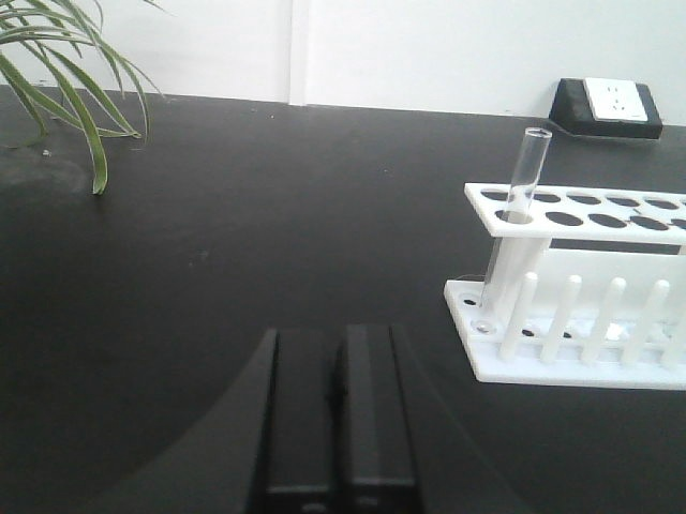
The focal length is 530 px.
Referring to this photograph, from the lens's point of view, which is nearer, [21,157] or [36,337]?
[36,337]

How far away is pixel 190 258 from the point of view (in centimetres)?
43.3

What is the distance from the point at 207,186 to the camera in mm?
557

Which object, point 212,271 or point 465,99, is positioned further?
point 465,99

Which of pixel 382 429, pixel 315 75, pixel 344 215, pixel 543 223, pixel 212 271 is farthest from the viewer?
pixel 315 75

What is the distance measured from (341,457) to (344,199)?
0.485m

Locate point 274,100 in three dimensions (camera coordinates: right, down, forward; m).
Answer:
(-0.093, -0.221, 0.866)

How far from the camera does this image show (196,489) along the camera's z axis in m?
0.065

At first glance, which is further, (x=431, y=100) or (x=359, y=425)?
(x=431, y=100)

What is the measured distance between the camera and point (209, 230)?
475 millimetres

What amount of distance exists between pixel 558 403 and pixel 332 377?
280 mm

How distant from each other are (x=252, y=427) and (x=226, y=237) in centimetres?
39.8

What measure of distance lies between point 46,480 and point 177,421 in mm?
65

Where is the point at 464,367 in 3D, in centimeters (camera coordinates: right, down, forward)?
(8.7, 8.7, 34.6)

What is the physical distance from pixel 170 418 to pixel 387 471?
0.815ft

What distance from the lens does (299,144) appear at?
696mm

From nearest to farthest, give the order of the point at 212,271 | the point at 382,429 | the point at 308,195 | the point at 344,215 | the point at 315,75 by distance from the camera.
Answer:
the point at 382,429, the point at 212,271, the point at 344,215, the point at 308,195, the point at 315,75

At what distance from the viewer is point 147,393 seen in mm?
306

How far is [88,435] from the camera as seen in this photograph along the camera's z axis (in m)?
0.278

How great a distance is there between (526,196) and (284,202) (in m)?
0.267

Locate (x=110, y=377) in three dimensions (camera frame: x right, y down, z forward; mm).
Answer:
(-130, 84, 314)

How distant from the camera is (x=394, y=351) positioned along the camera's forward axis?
10.2cm

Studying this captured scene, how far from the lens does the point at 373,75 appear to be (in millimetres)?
856
